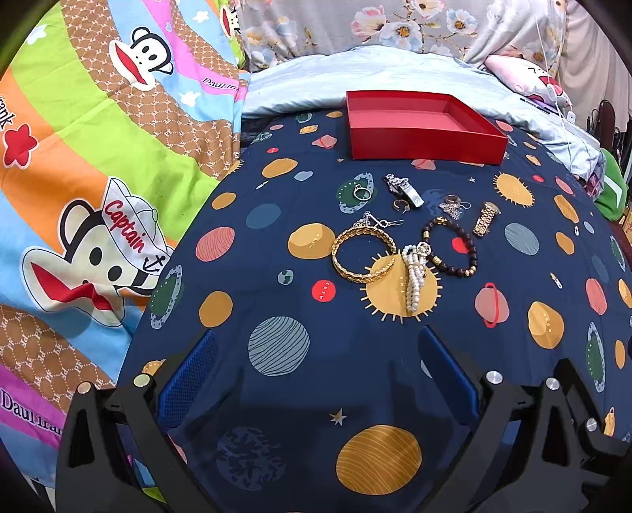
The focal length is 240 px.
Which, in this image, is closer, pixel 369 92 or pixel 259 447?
pixel 259 447

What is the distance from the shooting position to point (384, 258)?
20.8cm

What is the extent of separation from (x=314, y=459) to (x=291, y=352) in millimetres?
80

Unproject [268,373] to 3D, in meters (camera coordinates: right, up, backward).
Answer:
(-0.034, -0.083, -0.156)

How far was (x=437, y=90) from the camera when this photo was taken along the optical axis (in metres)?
0.46

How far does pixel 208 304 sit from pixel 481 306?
23.5 centimetres

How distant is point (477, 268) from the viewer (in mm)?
185

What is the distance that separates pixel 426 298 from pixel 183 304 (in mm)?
216

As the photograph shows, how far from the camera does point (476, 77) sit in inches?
26.97

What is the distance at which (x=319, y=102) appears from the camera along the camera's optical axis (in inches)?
17.90

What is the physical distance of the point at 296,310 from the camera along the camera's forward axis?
0.19m

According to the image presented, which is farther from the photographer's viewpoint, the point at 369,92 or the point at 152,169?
the point at 369,92

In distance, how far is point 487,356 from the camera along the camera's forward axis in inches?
5.37

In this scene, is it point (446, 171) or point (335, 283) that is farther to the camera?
point (446, 171)

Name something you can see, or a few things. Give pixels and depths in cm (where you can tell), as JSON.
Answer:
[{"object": "pale blue pillow", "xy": [395, 71], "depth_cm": 62.8}, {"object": "empty red box", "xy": [422, 126]}, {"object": "dark bead bracelet", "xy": [452, 247]}, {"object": "silver watch", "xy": [405, 190], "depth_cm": 24.1}, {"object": "gold watch", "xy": [486, 219], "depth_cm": 21.2}, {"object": "pearl bracelet", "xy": [414, 276]}]

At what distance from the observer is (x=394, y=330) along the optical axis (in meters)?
0.17

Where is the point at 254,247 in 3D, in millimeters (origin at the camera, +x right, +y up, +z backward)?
(-61, 9, -236)

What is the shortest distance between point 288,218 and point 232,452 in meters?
0.22
